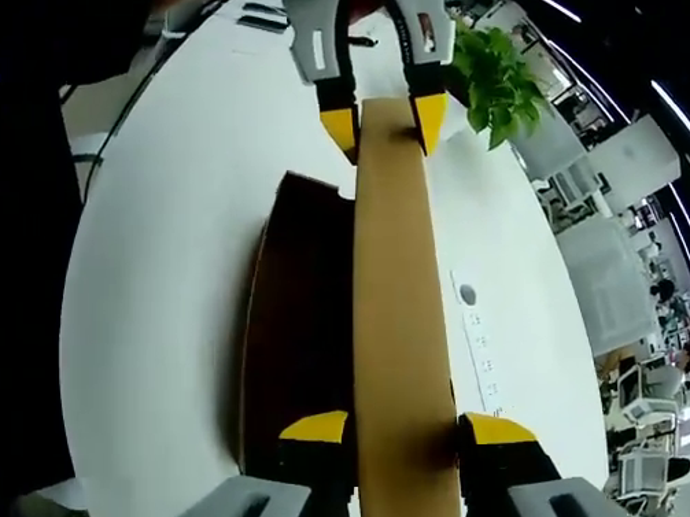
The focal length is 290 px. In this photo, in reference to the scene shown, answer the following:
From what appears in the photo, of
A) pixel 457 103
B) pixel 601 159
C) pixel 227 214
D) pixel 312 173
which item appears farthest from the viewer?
pixel 601 159

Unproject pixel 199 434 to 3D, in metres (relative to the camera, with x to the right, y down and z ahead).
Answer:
(-0.155, 0.166, 0.224)

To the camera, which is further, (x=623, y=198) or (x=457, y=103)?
(x=623, y=198)

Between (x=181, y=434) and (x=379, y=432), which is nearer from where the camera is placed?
(x=379, y=432)

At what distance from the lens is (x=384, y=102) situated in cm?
22.0

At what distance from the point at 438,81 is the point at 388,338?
0.160 metres

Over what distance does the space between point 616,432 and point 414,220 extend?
3.660 meters

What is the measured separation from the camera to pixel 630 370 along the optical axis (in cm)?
136.9

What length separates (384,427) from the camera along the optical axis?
0.100 metres

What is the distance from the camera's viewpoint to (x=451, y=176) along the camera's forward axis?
63.0cm

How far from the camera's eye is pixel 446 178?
61.2 centimetres

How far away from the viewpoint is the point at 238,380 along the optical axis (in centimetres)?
27.0

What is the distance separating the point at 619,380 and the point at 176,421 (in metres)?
2.889

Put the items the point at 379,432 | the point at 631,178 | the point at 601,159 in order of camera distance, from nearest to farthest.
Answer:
the point at 379,432 < the point at 631,178 < the point at 601,159

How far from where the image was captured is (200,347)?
26.7 centimetres

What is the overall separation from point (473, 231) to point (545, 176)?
1.287 metres

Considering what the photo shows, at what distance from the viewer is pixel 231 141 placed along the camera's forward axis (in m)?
0.401

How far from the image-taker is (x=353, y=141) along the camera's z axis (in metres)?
0.192

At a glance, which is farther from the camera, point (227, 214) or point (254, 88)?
point (254, 88)

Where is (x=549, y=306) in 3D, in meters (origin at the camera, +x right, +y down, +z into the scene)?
(0.520, 0.116, 0.600)

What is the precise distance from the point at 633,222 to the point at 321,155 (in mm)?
5911

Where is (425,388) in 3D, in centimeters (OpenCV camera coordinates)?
(3.2, 5.3, 10.6)

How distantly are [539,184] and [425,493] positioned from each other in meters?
1.605
